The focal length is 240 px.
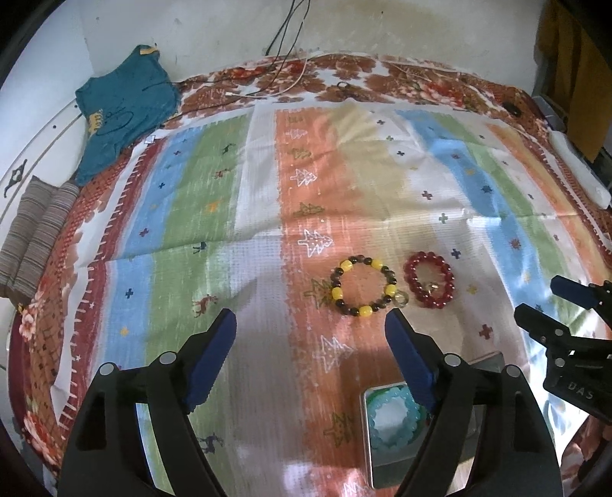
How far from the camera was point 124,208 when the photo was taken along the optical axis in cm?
36.1

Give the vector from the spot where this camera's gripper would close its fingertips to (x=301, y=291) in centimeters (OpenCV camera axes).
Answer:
(-1.0, 1.0, 13.5)

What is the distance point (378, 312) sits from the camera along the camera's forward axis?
0.824 feet

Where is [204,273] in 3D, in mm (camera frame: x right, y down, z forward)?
(-131, 27, 270)

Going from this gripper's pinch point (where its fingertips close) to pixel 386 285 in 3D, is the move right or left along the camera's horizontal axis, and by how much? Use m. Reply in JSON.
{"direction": "right", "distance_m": 0.092}

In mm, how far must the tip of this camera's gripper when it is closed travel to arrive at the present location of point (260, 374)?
127

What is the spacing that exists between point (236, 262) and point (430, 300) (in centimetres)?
24.1

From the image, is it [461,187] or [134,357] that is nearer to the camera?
[134,357]

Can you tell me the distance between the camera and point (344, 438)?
17.4 centimetres

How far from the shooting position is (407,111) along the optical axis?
1.703 feet

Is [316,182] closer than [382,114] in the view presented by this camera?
Yes

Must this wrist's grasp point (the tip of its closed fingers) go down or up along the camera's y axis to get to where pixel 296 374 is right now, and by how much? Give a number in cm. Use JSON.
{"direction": "down", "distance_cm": 8.5}

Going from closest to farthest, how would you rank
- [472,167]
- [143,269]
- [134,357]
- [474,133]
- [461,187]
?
[134,357], [143,269], [461,187], [472,167], [474,133]

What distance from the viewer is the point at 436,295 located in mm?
255

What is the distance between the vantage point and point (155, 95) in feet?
1.74

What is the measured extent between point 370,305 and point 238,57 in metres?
0.96

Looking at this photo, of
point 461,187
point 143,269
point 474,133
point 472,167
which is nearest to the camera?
point 143,269

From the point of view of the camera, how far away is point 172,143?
47.0 cm

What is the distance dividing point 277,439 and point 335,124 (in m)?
0.54

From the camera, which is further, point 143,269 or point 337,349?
point 143,269

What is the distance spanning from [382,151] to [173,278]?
412mm

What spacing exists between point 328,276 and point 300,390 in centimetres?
13.5

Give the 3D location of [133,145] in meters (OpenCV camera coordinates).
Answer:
(-0.512, -0.309, 0.486)

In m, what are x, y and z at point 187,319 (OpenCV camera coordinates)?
(-0.147, 0.080, 0.245)

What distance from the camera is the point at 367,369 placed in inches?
8.61

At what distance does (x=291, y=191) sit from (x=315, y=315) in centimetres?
19.6

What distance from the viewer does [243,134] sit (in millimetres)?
447
